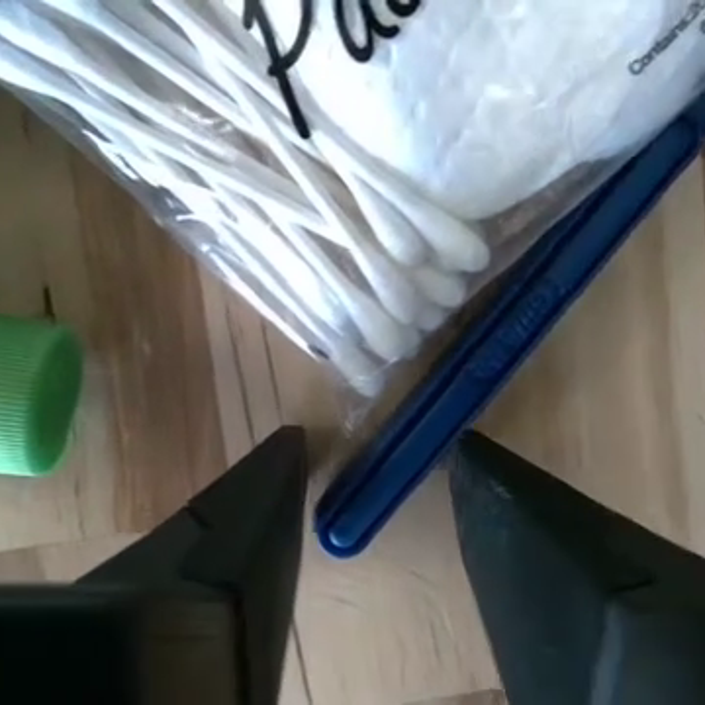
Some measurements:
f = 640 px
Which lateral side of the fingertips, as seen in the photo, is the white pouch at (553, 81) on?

Right

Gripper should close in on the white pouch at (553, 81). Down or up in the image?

Up

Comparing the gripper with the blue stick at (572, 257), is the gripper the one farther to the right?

Nope

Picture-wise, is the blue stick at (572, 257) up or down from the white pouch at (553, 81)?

Down

